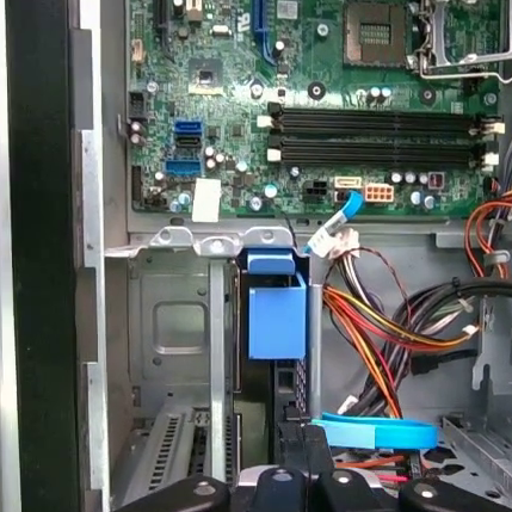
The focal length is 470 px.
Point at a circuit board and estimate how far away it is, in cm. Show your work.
Pixel: (220, 60)
Endpoints: (129, 94), (497, 94)
Size in pixels = 497 − 129 = 368 px
True size ≈ 24.4 cm
Distance from the camera = focal length × true size ÷ size in pixels = 470 × 24.4 ÷ 368 = 31.2 cm
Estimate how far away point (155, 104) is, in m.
0.300
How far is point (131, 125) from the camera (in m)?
0.295
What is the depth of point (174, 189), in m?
0.303
